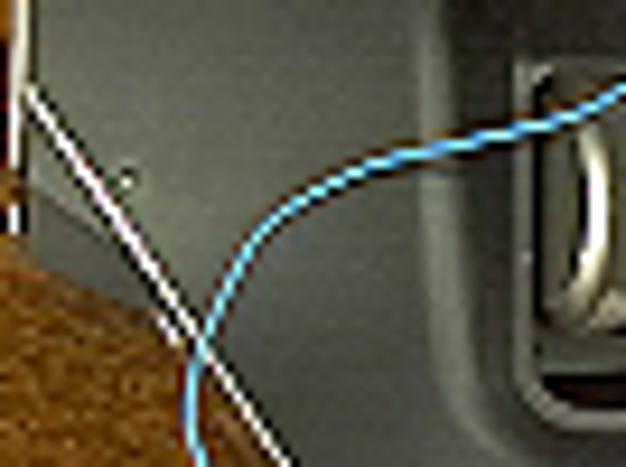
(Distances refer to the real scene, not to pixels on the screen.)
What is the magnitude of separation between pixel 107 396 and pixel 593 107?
19.17 inches

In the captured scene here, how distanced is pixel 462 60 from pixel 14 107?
20.3 centimetres

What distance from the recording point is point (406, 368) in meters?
0.41

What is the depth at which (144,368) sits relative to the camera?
2.302 ft

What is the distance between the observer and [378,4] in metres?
0.41

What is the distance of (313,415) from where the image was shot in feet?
1.34

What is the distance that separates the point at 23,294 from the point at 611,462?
45.9 centimetres

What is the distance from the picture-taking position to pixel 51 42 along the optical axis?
396 mm

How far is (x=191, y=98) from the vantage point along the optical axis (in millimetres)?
401

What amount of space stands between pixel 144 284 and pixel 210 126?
81mm

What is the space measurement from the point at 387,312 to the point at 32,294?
368 millimetres

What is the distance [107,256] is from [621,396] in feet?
0.84

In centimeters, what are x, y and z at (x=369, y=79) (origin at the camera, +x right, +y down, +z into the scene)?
(2.7, -7.5, 41.0)

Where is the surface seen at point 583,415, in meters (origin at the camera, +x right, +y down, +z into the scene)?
(0.127, 0.086, 0.390)

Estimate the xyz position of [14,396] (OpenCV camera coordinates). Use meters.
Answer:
(-0.221, 0.122, 0.692)

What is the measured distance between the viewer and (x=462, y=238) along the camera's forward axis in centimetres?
40.1

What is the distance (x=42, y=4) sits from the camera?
15.59 inches

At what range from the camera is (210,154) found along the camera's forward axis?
0.40 meters
